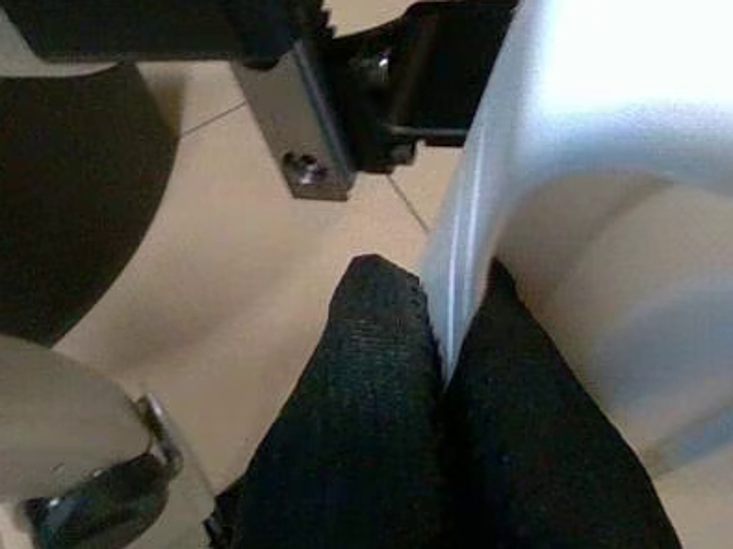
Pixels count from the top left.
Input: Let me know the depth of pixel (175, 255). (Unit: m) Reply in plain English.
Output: Depth: 0.839 m.
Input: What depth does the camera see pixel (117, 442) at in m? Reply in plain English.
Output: 0.413 m or so.
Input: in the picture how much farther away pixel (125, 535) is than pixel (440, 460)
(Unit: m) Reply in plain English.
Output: Around 0.377 m deeper.
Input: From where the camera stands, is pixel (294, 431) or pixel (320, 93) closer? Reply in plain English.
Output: Pixel (294, 431).
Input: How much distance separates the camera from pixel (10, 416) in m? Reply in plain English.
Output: Close to 0.337 m.
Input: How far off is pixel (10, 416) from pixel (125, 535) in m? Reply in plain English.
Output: Around 0.136 m, point to point.
